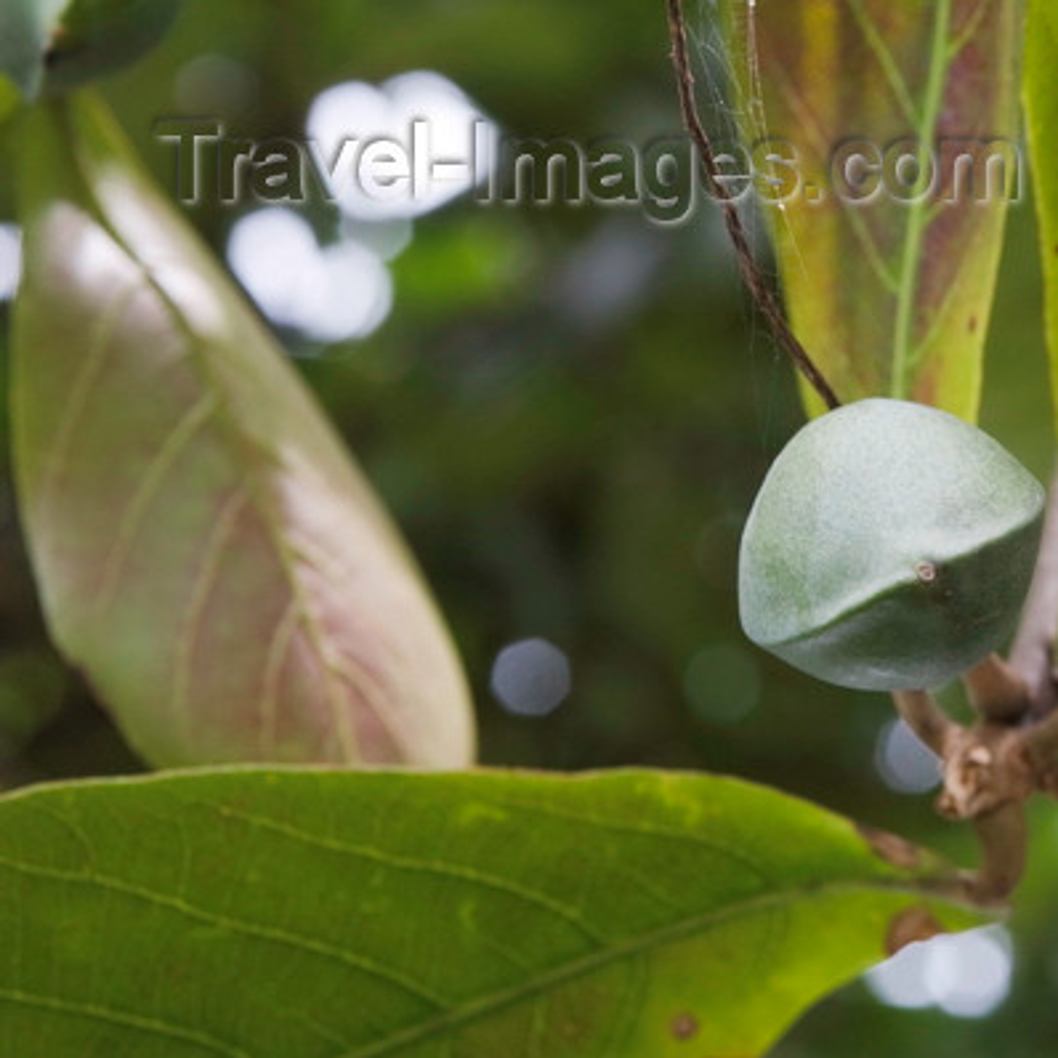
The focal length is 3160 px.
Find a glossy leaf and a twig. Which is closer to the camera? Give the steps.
Glossy leaf: at (203, 498), depth ~ 62.0 cm
Twig: at (1043, 602), depth ~ 52.9 cm
Comparison: 52.9 < 62.0
Closer: twig
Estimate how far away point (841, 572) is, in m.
0.423
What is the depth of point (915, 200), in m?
0.514
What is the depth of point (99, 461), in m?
0.622
